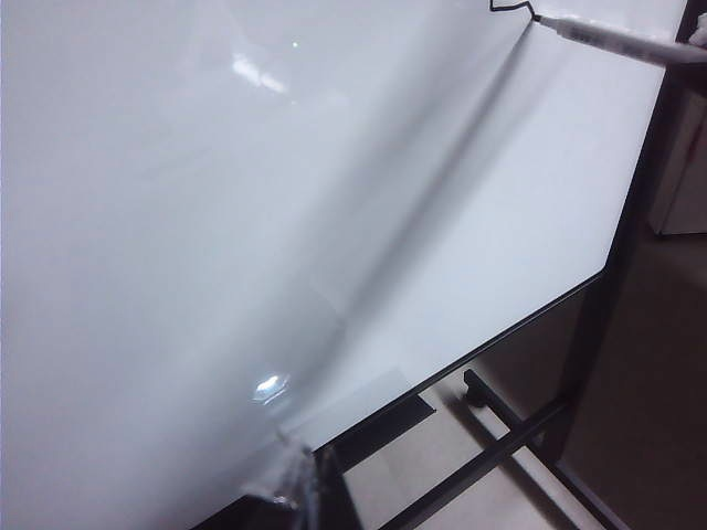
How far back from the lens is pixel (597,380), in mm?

Approximately 1300 millimeters.

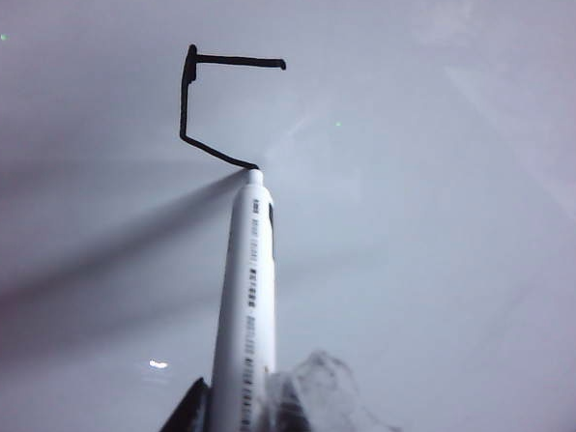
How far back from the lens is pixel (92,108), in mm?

Approximately 180 millimeters.

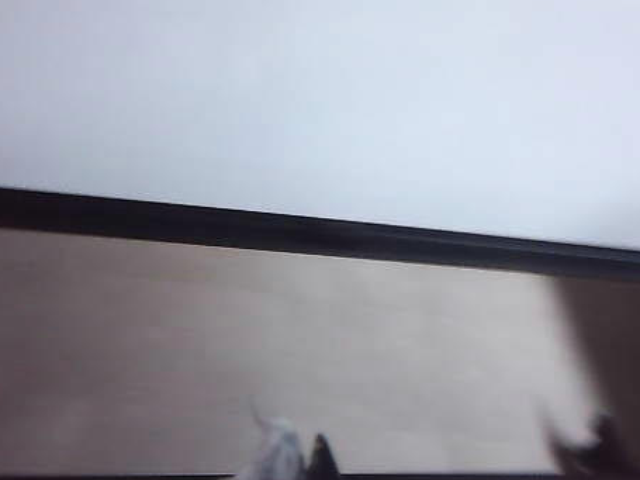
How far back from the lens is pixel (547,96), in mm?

Approximately 429 millimeters.

